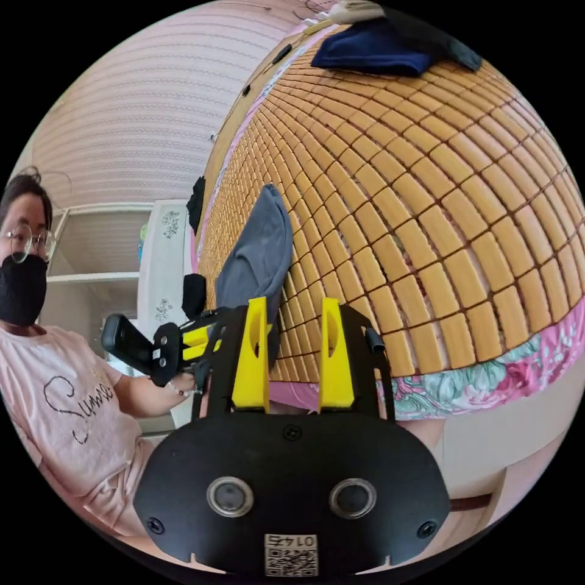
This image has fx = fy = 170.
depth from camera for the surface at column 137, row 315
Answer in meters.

Maybe 1.291m.

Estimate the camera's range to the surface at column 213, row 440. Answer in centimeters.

Its depth is about 4.0cm.

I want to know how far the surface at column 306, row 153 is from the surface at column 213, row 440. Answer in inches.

Looks like 14.0in.

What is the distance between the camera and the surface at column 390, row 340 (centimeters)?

The depth is 14.9cm.

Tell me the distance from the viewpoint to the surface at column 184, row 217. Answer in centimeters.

The surface at column 184, row 217 sits about 177.5cm away.

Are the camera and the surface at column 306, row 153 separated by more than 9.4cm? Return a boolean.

true

